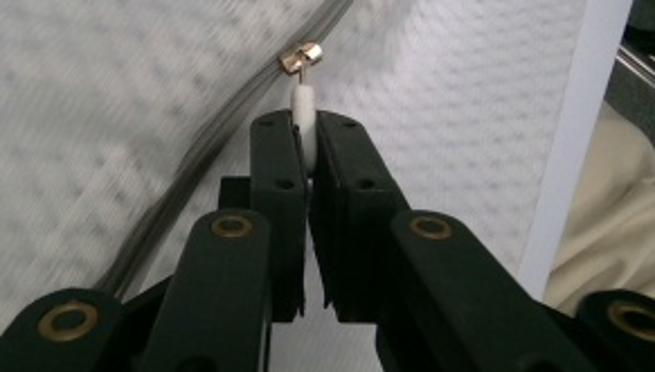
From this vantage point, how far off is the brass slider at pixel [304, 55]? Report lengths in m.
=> 0.12
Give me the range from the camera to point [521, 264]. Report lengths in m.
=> 0.15
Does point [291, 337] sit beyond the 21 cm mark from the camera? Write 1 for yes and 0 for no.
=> 0
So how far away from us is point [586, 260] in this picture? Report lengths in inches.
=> 9
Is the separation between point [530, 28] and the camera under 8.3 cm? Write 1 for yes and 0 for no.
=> 0
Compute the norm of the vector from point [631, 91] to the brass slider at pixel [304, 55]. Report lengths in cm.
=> 120
